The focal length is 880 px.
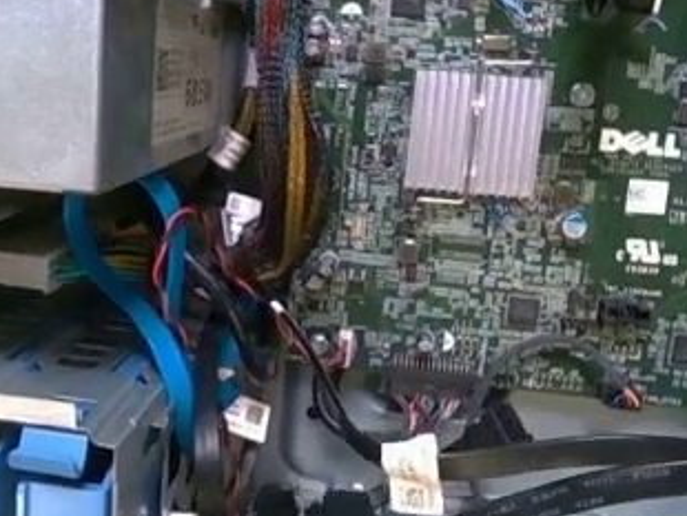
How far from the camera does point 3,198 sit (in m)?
0.238

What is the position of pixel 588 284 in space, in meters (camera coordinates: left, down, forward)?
(-0.085, 0.009, 0.318)

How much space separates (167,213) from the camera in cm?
23.2

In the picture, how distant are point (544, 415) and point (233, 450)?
12.7cm

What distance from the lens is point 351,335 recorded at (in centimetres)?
32.4

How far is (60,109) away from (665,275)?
224 millimetres

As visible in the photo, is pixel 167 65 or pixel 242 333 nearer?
pixel 167 65

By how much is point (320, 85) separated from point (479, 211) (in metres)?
0.071

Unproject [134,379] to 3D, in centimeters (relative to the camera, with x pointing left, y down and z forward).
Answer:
(5.6, 3.2, 22.8)

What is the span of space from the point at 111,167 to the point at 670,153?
20.2cm

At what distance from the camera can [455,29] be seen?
0.301 meters

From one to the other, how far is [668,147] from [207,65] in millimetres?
157

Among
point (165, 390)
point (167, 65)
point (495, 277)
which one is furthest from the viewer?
point (495, 277)

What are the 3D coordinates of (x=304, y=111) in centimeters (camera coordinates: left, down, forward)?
(1.1, -3.9, 23.6)

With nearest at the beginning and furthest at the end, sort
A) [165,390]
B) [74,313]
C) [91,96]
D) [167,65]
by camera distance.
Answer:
1. [91,96]
2. [167,65]
3. [165,390]
4. [74,313]

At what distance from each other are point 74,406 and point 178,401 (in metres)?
0.046

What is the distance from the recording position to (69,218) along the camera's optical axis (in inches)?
9.82

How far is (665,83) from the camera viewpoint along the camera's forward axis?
30.1 centimetres

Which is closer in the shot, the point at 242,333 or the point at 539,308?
the point at 242,333

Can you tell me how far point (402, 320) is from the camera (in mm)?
325

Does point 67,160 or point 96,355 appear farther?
point 96,355

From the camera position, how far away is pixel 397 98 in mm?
307

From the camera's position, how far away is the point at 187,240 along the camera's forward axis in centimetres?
24.2
